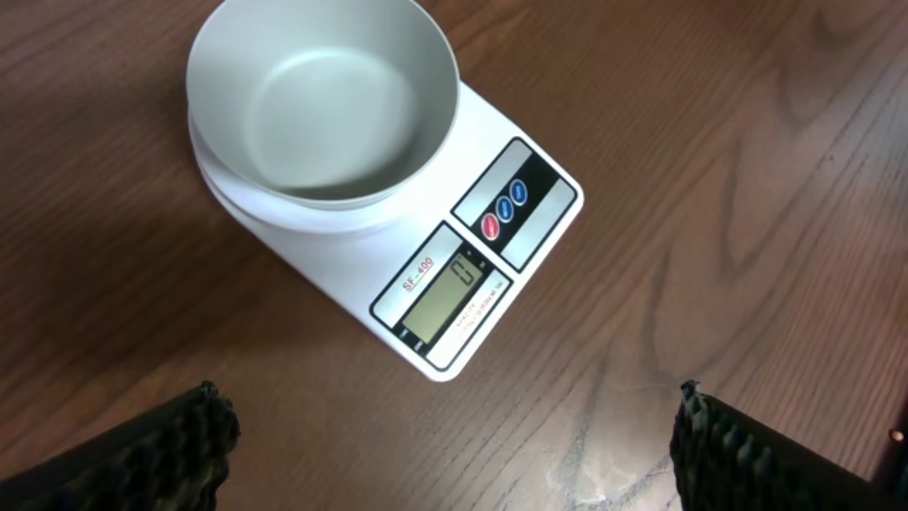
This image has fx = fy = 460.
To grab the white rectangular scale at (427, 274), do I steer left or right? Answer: left
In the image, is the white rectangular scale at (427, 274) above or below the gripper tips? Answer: above
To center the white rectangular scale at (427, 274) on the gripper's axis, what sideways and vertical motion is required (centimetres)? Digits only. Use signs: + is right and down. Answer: (-2, 5)
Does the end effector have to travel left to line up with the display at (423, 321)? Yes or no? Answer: yes
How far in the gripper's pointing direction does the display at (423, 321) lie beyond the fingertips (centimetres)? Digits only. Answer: 14
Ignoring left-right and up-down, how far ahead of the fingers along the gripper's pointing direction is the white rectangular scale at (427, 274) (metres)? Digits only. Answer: 0.16
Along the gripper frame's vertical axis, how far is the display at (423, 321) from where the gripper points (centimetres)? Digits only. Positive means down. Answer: 7
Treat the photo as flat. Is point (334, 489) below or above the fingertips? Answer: below
